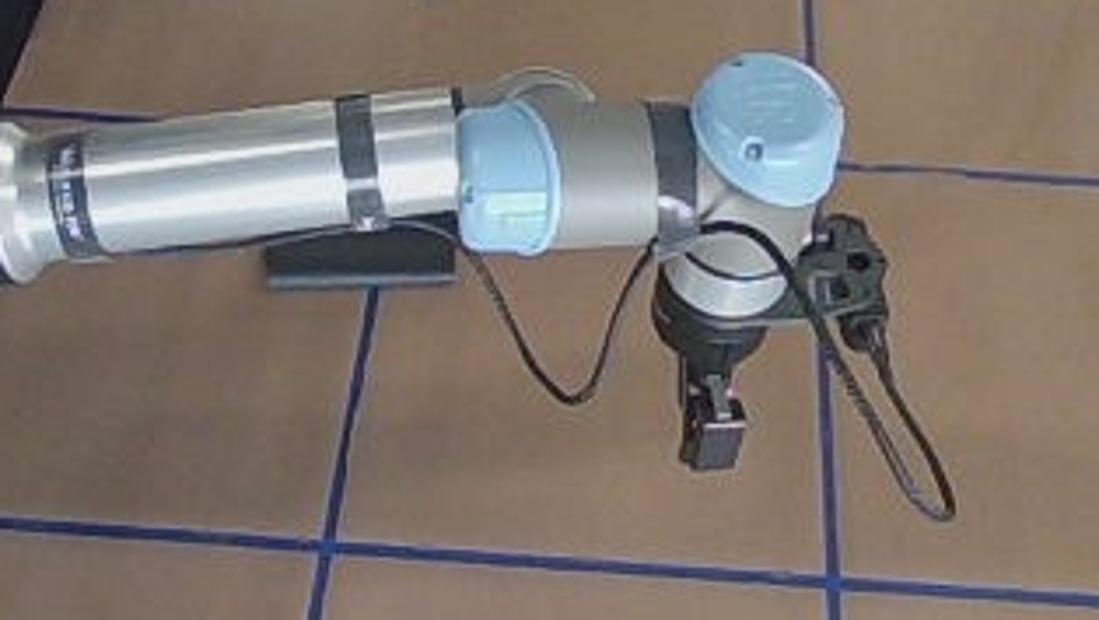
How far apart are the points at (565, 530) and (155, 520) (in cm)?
32.8
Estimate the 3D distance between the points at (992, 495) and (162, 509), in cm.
67.0
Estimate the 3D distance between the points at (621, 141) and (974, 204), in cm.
67.9
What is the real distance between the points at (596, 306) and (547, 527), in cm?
20.7
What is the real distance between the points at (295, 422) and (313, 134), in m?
0.416
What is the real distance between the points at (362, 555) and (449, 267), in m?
0.263
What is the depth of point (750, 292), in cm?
71.6
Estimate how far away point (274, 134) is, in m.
0.745
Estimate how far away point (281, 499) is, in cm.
104.8
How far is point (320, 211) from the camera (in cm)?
75.7
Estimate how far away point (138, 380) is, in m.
1.109
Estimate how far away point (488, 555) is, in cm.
101.9
